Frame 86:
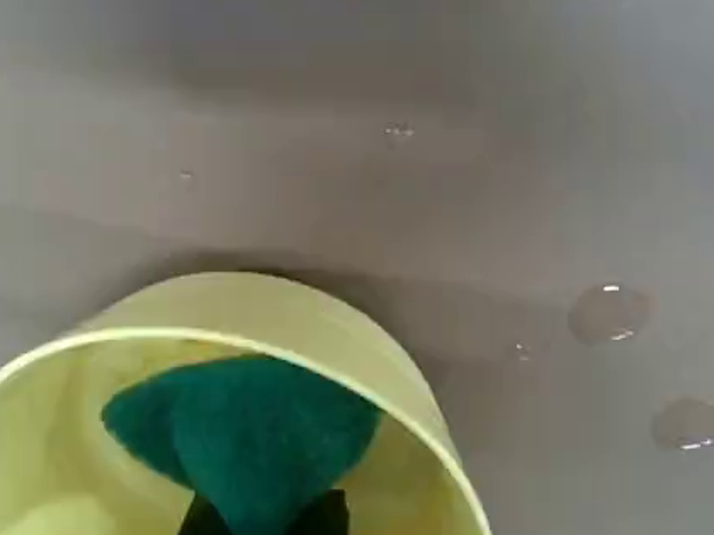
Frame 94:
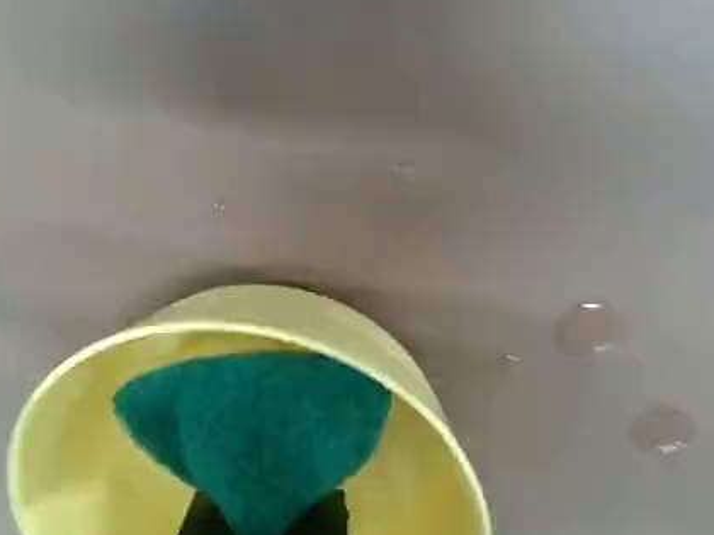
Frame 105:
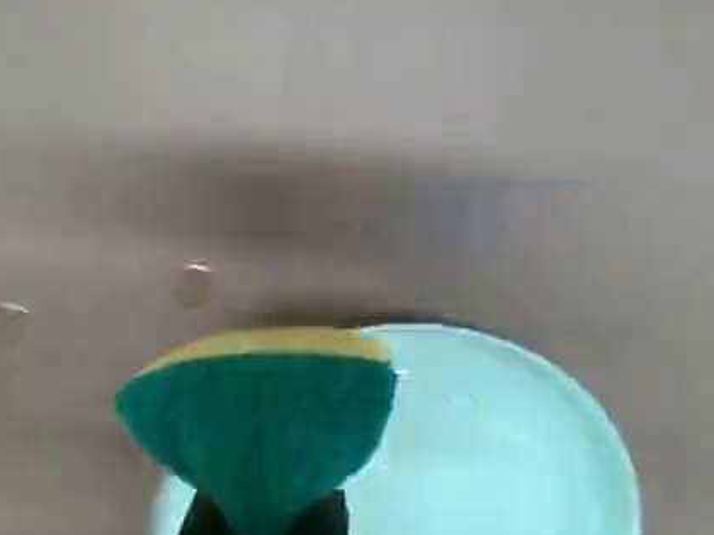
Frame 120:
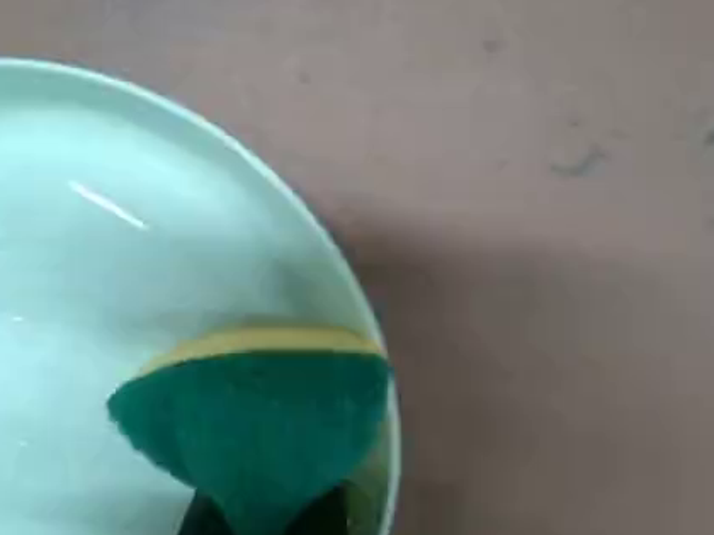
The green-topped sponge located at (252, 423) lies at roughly thirteen centimetres from the camera.
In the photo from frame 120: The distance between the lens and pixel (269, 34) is sixteen centimetres.
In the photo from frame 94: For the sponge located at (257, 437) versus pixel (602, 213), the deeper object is pixel (602, 213).
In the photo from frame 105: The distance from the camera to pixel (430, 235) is twenty-four centimetres.
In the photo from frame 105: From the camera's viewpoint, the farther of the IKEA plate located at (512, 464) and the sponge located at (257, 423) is the IKEA plate.
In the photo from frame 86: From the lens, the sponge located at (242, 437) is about thirteen centimetres away.
